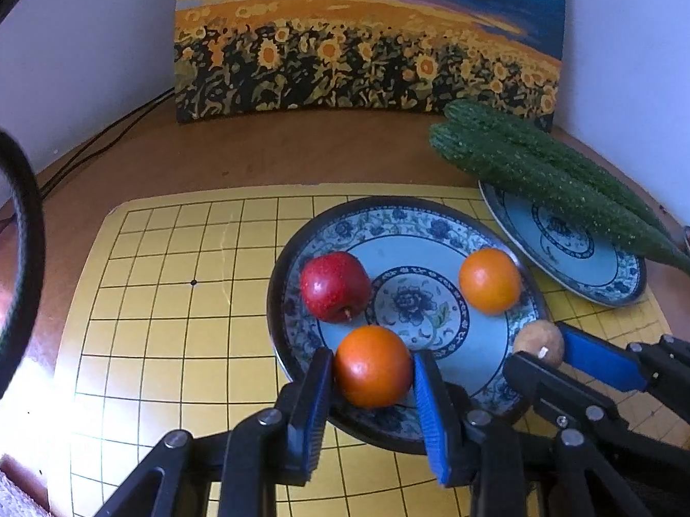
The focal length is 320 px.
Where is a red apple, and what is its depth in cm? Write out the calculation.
Position in the image: (336, 286)
Edges: (319, 256), (351, 319)
Apparent size = √((351 - 319)² + (319 - 256)²) = 71 px
Actual size ≈ 3.0 cm
Distance from the camera = focal length × actual size / apparent size = 320 × 3.0 / 71 = 13.5 cm
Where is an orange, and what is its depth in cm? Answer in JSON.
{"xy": [373, 362], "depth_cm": 11.1}
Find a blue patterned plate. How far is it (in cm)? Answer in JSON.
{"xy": [413, 244], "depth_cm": 18.9}
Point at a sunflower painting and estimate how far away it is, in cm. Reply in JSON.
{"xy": [396, 18], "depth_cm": 25.4}
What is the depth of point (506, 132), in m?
0.221
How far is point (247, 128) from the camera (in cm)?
26.4
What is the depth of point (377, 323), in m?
0.154
